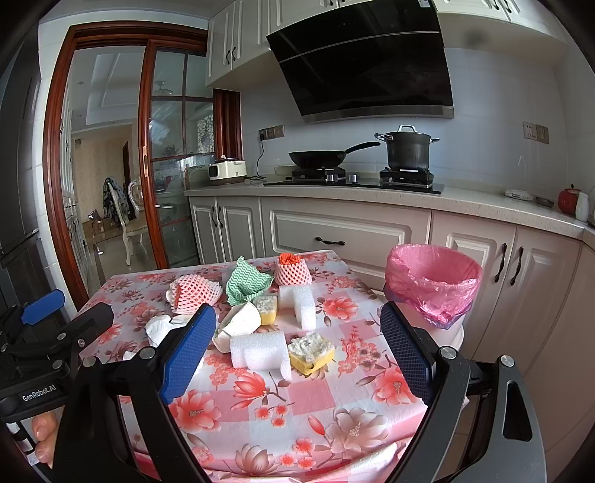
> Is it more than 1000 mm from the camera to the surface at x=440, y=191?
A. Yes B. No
B.
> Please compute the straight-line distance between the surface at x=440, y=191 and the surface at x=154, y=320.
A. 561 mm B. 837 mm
B.
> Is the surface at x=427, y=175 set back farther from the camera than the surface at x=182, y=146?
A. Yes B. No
B.
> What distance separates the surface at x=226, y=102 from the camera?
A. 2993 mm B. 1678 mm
B.
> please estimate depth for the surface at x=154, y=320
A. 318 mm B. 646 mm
A.
